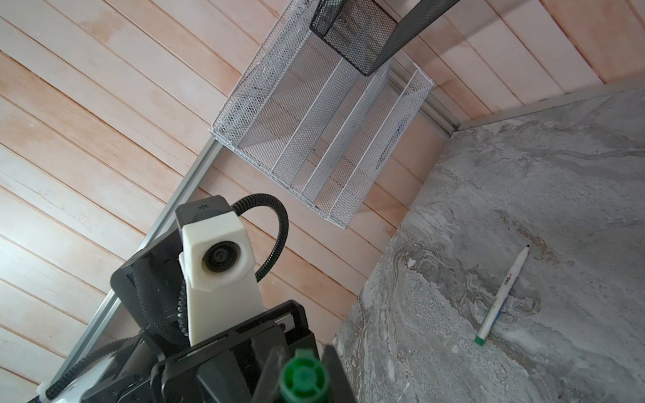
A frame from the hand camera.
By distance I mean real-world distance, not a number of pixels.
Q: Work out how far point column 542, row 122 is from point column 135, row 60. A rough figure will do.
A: Estimated: 742 millimeters.
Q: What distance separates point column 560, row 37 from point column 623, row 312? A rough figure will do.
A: It's about 357 millimeters.
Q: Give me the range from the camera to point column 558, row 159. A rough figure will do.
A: 413 millimeters.
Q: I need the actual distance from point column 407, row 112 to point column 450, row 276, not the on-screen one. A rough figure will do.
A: Looks like 308 millimeters.
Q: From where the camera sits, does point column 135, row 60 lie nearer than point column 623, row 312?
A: no
